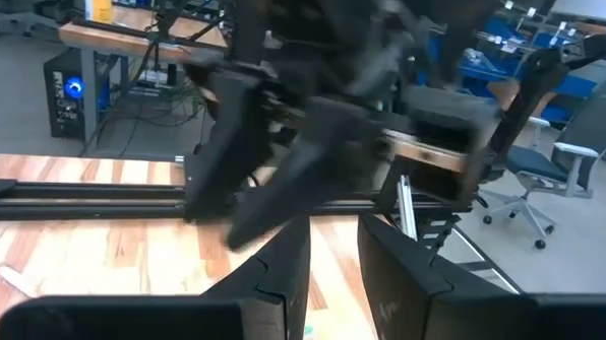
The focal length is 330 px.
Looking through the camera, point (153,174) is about 0.67 m away.
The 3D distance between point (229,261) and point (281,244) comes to 0.47 m.
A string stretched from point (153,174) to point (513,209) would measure 2.89 m.
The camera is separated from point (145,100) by 2.41 m.
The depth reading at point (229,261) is 0.52 m.
